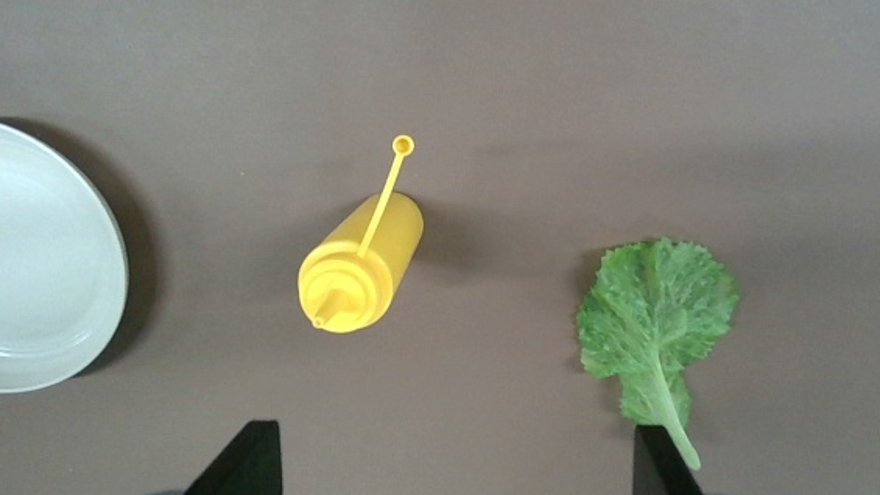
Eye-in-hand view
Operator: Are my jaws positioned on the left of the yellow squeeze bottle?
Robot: no
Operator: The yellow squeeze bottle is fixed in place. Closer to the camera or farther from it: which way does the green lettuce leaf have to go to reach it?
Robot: closer
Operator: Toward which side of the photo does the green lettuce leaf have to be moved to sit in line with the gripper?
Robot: left
